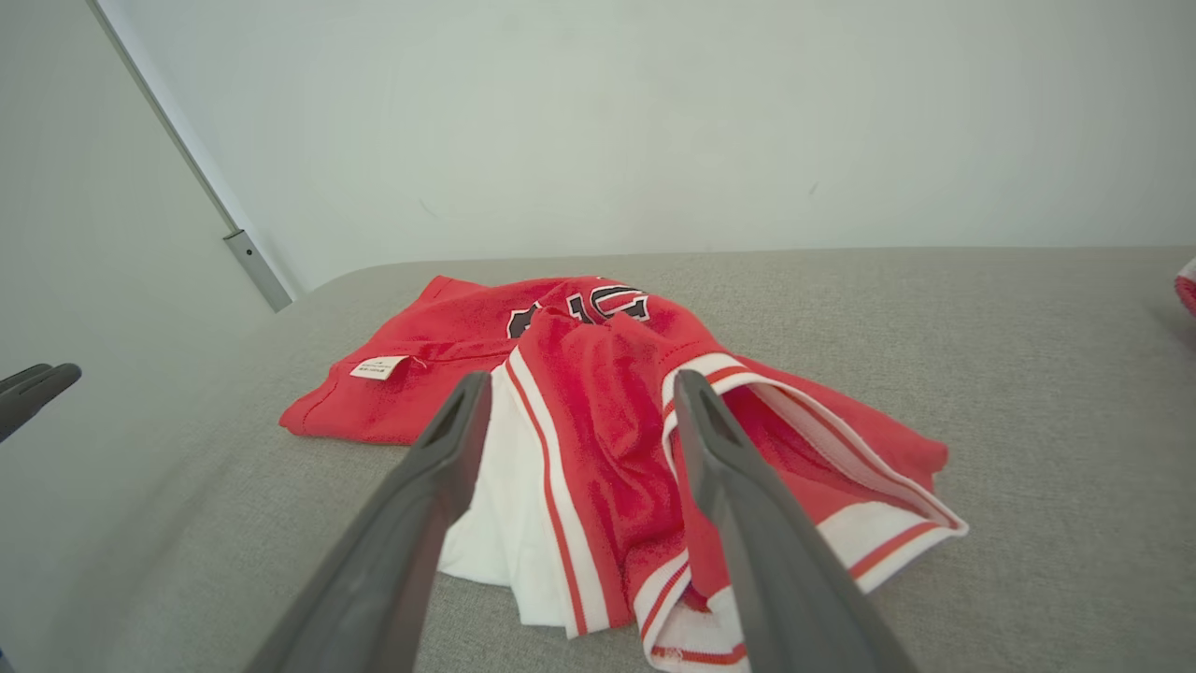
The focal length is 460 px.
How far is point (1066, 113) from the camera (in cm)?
37.4
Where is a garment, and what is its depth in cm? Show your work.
Position in the image: (583, 520)
Endpoints: (544, 624), (702, 325)
Size in the image = √((702 - 544)² + (624 - 325)²) = 338 px
Physical size ≈ 13.1 cm
Distance from the camera = focal length × physical size / size in the image = 460 × 13.1 / 338 = 17.8 cm
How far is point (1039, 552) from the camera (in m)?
0.158
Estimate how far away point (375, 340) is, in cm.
34.5
